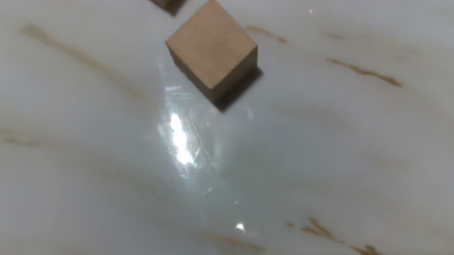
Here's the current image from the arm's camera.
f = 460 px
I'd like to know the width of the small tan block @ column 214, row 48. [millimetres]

36

